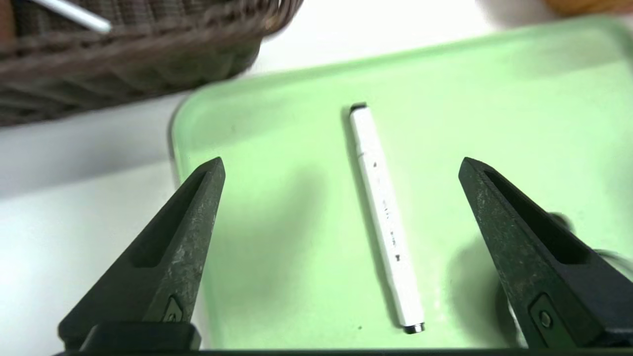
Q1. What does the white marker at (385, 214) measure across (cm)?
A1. Approx. 1.7 centimetres.

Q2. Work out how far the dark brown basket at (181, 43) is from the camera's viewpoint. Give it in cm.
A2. Approx. 13.9 centimetres.

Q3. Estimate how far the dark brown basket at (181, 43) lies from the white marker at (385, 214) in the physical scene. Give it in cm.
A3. Approx. 15.1 centimetres.

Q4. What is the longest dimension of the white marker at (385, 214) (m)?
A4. Approx. 0.154 metres.

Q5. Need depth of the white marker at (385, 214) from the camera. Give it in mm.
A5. Approx. 209 millimetres.

